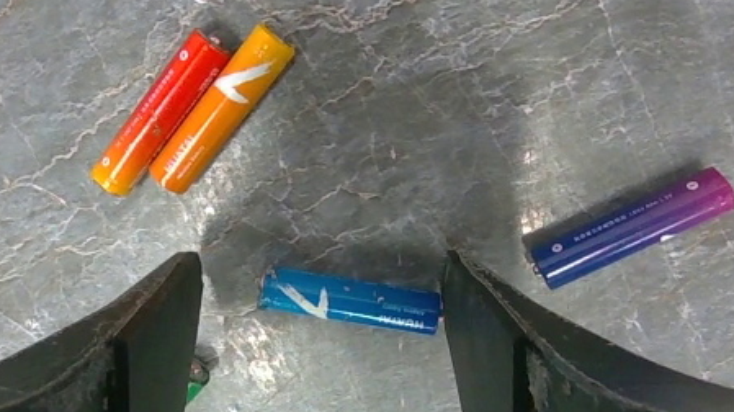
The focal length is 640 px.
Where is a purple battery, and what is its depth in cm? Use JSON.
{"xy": [700, 198], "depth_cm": 13.4}
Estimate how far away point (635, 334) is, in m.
0.15
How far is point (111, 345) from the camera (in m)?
0.09
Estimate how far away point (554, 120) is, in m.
0.14
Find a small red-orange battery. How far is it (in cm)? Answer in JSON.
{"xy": [198, 61], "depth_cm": 13.8}
